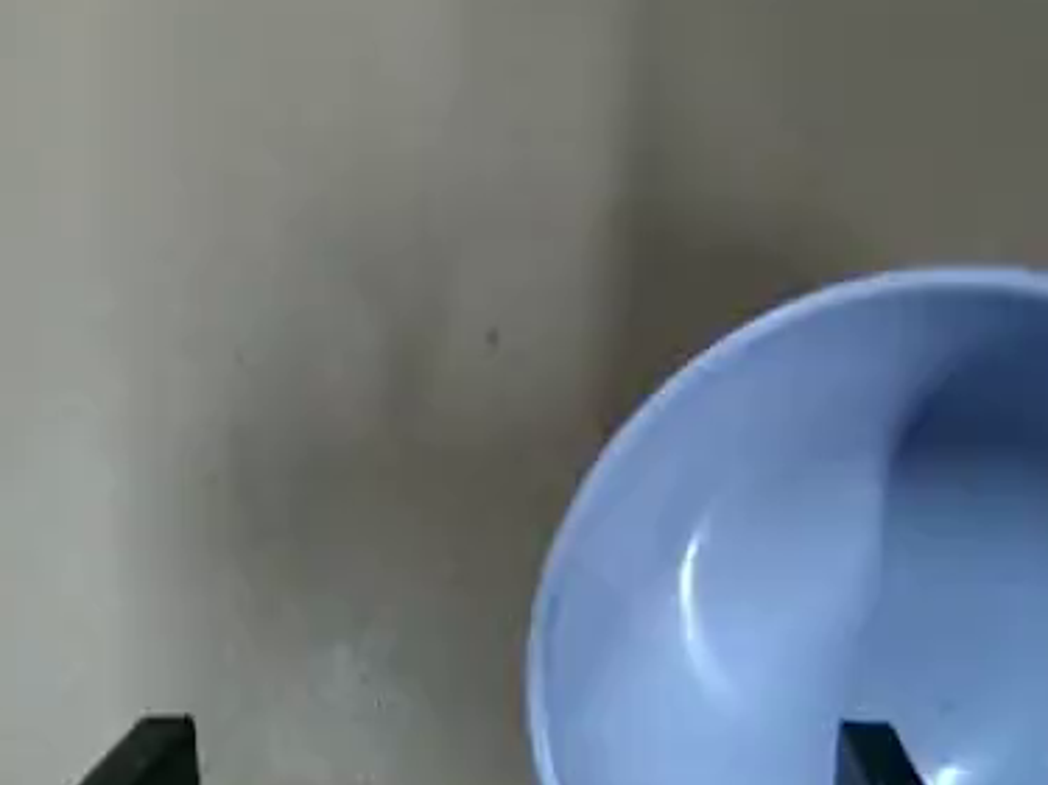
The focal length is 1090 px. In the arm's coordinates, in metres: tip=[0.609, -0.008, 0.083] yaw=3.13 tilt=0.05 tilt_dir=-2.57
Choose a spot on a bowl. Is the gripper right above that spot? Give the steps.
Bowl: at (976, 509)
Going straight down, the gripper lands at: (528, 660)
Gap right in the image ≈ 0.088 m
Gap up in the image ≈ 0.021 m
Image right, in the arm's axes = (cos(yaw), sin(yaw)) = (cos(3.13), sin(3.13)) = (-1.000, 0.012)
Image up, in the arm's axes = (-sin(yaw), cos(yaw)) = (-0.012, -1.000)
Move = gap right × image right + gap up × image up = 0.088 × (-1.000, 0.012) + 0.021 × (-0.012, -1.000) = (-0.088, -0.020) m
New position = tip + move = (0.609, -0.008) + (-0.088, -0.020) = (0.521, -0.028) m
Length of the move = √((-0.088)² + (-0.020)²) = 0.090 m
Lined up (within 0.02 m)? 0.090 ≥ 0.02, so no
